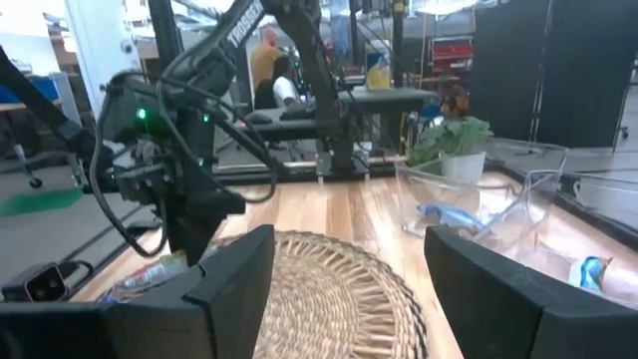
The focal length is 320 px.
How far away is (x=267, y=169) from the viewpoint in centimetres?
82.2

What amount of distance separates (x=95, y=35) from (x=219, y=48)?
13.182ft

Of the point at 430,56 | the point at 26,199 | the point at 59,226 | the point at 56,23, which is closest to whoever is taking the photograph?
the point at 59,226

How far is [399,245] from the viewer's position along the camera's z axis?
18.56 inches

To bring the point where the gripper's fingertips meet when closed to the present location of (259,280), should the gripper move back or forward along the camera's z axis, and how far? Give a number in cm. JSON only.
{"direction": "back", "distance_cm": 2.2}

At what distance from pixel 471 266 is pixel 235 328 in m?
0.06

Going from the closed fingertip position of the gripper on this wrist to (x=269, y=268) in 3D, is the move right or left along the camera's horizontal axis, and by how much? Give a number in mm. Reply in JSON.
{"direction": "left", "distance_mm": 26}

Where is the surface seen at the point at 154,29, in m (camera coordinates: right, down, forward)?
(-0.350, -0.317, 0.674)

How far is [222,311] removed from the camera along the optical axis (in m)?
0.06

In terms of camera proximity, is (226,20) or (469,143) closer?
(226,20)

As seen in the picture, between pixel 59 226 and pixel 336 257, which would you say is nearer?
pixel 336 257

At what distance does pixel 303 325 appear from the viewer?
1.078 ft

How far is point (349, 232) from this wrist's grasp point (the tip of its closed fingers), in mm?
415

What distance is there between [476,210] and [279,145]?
81.9 centimetres

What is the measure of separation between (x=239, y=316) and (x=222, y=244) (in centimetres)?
44.5

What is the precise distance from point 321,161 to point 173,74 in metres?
0.44

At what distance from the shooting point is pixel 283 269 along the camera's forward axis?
1.389 ft

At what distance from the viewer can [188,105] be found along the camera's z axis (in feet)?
1.29

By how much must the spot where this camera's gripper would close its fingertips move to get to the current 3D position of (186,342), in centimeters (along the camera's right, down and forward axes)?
(-3.2, 0.7, -5.9)

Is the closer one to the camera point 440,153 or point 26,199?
point 440,153

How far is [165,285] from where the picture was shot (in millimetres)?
65

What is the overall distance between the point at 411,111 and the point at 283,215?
2.794 feet

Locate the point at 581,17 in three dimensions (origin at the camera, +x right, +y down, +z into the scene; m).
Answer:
(2.694, -1.692, 3.334)

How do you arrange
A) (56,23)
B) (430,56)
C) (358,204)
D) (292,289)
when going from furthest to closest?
(430,56), (56,23), (358,204), (292,289)

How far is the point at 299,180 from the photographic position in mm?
770

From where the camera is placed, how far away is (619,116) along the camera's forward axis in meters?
3.54

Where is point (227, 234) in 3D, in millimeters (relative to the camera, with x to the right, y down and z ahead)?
(-154, 88, 535)
